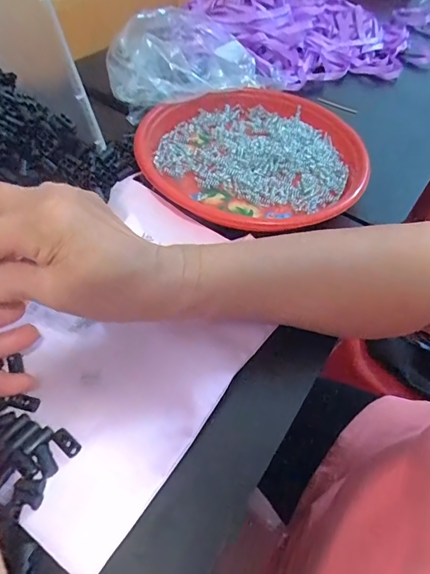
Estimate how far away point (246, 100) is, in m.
0.407
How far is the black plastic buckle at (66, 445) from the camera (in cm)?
25.3
